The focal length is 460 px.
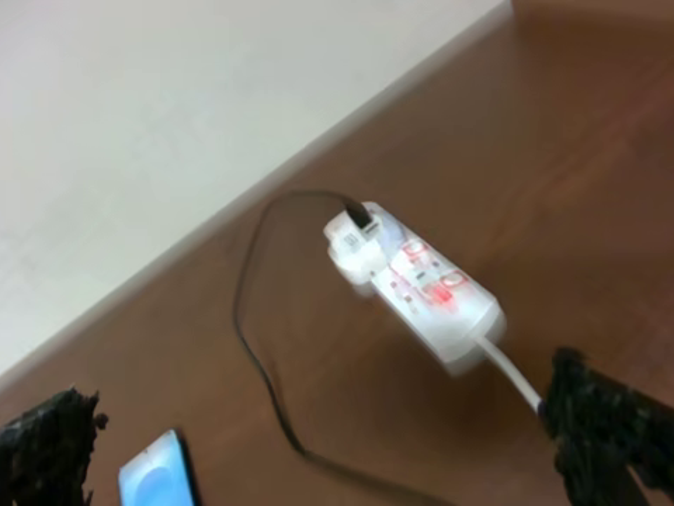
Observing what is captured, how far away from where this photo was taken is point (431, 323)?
1.230ft

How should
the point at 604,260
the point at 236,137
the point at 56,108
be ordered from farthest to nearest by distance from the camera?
the point at 236,137, the point at 56,108, the point at 604,260

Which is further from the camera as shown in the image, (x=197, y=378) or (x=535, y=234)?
(x=197, y=378)

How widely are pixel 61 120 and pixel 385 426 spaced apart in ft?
1.631

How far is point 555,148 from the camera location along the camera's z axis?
18.76 inches

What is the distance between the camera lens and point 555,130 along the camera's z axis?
1.617 feet

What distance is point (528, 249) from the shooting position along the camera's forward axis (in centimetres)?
41.2

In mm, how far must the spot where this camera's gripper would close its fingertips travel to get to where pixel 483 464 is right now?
266

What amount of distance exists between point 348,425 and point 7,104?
50.5 cm

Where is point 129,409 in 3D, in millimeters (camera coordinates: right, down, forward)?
(-223, 169, 473)

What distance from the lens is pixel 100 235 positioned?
60.8 cm

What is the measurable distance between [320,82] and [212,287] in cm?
32.4

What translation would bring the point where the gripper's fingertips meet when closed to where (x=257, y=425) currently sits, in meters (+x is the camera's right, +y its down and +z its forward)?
(-0.063, 0.119, 0.308)

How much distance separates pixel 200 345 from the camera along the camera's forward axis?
0.496 m

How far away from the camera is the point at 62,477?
0.080 metres

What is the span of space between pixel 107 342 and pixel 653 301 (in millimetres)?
571

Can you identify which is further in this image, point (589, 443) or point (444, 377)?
point (444, 377)

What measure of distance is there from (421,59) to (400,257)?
0.399 metres

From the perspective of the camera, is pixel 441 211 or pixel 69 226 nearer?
pixel 441 211

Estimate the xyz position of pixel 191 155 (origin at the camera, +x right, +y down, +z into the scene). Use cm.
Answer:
(-20.0, -13.4, 61.1)

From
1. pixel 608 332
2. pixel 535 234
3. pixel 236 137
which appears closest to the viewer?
pixel 608 332

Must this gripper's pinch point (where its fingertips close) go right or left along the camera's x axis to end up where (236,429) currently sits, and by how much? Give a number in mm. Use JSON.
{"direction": "left", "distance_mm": 84}

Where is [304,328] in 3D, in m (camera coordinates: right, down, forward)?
(-0.034, 0.075, 0.454)

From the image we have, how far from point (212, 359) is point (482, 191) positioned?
1.085 ft

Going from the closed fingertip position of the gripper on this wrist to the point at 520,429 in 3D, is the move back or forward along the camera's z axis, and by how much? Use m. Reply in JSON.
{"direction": "forward", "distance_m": 0.225}

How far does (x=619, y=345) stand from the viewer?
0.330 m

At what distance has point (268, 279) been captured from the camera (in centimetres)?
52.2
